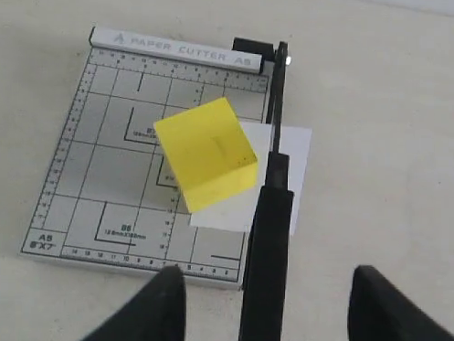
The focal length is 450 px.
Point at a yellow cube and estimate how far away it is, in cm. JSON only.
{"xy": [211, 155], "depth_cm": 33.8}
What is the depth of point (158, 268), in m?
0.362
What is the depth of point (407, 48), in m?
0.520
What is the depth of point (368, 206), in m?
0.438
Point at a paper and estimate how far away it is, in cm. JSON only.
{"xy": [231, 214], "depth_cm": 38.4}
